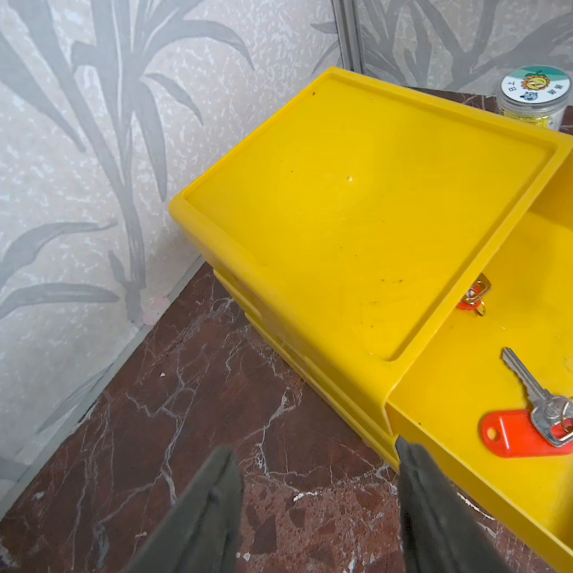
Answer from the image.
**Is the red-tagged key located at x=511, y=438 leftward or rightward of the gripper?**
right

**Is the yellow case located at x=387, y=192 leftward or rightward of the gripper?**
right

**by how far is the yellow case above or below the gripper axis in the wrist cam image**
up by 0.017 m

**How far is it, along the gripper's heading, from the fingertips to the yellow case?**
0.161 m

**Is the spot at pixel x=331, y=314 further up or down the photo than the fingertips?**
up

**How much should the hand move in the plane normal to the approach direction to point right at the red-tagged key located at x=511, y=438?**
right by 0.106 m / down by 0.087 m

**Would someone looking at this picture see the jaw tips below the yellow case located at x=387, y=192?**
yes

